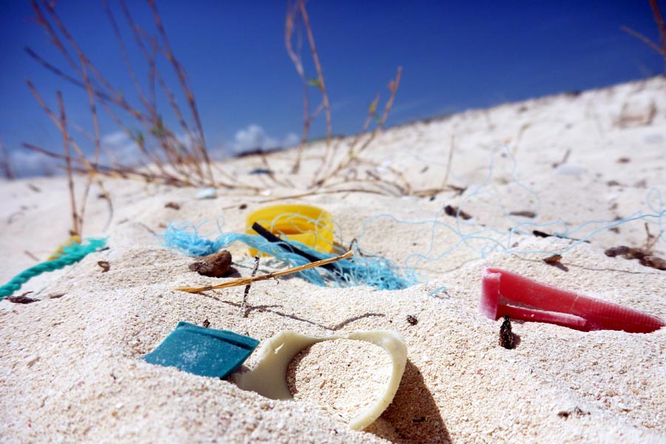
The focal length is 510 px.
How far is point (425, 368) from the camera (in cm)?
15.4
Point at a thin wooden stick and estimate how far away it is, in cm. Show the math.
Pixel: (265, 277)
Edges: (173, 288), (352, 256)
Size in the image = sqrt((352 - 173)**2 + (288 - 256)**2) = 182 px
Physical size ~ 6.4 cm
Depth = focal length * physical size / size in the image = 510 * 6.4 / 182 = 17.9 cm
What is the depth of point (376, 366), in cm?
15.2
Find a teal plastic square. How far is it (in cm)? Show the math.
Pixel: (203, 351)
Edges: (143, 357), (257, 345)
Size in the image = sqrt((257 - 143)**2 + (357 - 345)**2) = 115 px
Physical size ~ 3.2 cm
Depth = focal length * physical size / size in the image = 510 * 3.2 / 115 = 14.2 cm
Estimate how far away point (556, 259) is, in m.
0.211
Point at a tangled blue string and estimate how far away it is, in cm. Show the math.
Pixel: (320, 277)
Edges: (162, 234), (415, 281)
Size in the image = sqrt((415 - 162)**2 + (281 - 234)**2) = 257 px
Physical size ~ 11.8 cm
Depth = focal length * physical size / size in the image = 510 * 11.8 / 257 = 23.4 cm
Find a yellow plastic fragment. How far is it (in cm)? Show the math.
Pixel: (296, 225)
Edges: (247, 217), (333, 232)
Size in the image = sqrt((333 - 247)**2 + (232 - 217)**2) = 87 px
Physical size ~ 4.9 cm
Depth = focal length * physical size / size in the image = 510 * 4.9 / 87 = 28.7 cm
